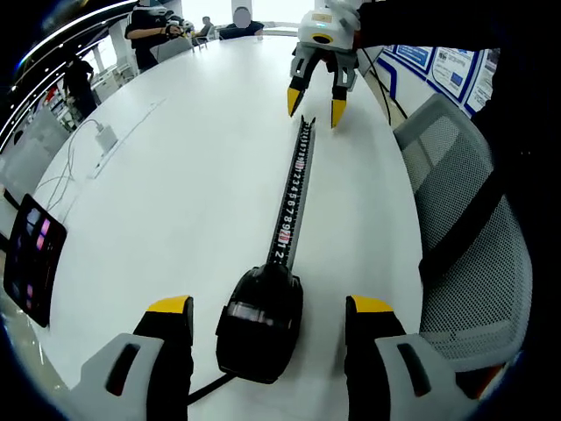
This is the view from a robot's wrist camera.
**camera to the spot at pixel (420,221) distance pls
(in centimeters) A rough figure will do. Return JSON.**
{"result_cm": 24}

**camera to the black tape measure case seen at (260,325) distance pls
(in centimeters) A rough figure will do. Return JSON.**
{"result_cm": 8}

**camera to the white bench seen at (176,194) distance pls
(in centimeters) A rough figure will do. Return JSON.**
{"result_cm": 23}

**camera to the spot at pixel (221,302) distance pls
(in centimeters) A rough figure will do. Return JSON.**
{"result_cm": 17}

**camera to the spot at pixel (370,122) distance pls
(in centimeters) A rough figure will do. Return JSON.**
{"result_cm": 33}

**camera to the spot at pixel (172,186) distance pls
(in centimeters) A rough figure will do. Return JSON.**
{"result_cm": 23}

